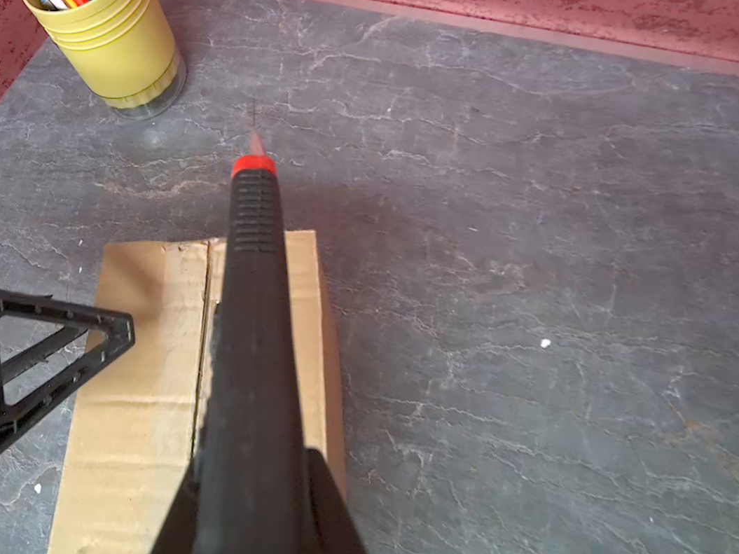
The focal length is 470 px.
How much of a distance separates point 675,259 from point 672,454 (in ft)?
0.442

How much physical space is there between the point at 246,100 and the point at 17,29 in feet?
1.292

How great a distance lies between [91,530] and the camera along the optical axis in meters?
0.210

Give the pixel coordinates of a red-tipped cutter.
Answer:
(254, 239)

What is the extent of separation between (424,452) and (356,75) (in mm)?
343

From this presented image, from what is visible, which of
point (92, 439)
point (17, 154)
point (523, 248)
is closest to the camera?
point (92, 439)

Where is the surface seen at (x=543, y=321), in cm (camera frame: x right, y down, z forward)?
(12.6, 2.8, 41.7)

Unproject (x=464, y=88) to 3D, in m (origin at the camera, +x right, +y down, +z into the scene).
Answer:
(0.089, -0.177, 0.492)

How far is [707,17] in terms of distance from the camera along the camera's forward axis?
0.485m

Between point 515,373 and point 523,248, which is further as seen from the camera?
point 523,248

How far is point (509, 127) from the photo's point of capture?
1.564 feet

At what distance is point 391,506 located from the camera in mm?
372

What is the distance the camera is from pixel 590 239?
0.440m

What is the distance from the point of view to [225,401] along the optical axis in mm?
73

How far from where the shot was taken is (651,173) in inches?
18.14

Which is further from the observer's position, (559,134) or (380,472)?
(559,134)

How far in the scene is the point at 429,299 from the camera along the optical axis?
1.383 ft

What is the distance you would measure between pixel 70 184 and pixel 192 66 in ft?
0.636
